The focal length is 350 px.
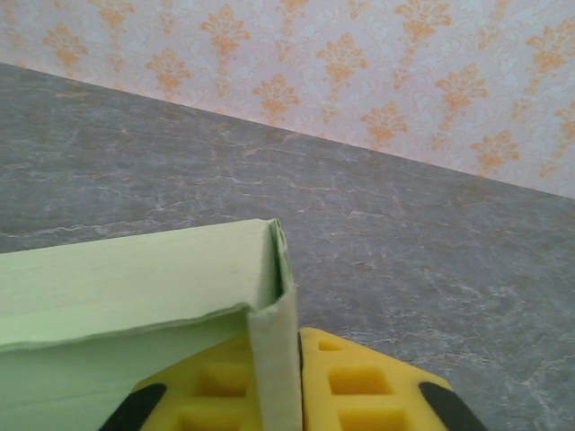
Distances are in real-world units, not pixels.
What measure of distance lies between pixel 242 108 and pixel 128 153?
171 millimetres

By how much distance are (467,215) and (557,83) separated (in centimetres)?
18.3

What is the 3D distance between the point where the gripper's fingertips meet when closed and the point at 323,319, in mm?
146

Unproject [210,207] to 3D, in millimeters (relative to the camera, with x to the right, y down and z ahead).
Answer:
(-70, -4, 304)

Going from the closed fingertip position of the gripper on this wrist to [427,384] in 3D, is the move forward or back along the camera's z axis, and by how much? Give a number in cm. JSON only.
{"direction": "back", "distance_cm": 3.1}

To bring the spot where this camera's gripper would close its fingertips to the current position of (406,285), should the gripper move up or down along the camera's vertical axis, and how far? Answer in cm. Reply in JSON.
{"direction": "down", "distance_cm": 2.1}

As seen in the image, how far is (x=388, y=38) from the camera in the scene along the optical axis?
1.280 feet

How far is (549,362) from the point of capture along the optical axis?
23.8cm

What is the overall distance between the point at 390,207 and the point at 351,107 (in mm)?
154

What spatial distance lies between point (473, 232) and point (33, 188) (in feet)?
1.312

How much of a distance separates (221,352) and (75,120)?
39.7 cm

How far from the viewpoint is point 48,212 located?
0.264 m

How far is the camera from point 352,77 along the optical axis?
1.377 ft

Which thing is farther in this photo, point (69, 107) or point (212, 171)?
point (69, 107)

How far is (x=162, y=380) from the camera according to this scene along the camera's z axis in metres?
0.065

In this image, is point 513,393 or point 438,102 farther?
point 438,102

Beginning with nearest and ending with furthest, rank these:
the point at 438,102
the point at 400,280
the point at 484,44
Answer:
the point at 400,280 → the point at 484,44 → the point at 438,102

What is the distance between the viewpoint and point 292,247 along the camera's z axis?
0.927 ft

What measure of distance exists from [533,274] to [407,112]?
8.96 inches

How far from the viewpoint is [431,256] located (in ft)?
1.008

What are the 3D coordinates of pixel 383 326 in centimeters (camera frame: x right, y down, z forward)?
(6.2, 7.7, 23.8)

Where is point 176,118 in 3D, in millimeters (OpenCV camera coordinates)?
(-140, -114, 427)

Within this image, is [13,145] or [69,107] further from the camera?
[69,107]

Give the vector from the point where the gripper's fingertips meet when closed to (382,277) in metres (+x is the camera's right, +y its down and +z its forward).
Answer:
(0.071, 0.015, 0.182)

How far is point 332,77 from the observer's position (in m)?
0.423

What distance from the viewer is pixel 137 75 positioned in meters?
0.461

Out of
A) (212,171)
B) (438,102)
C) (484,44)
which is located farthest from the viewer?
(438,102)
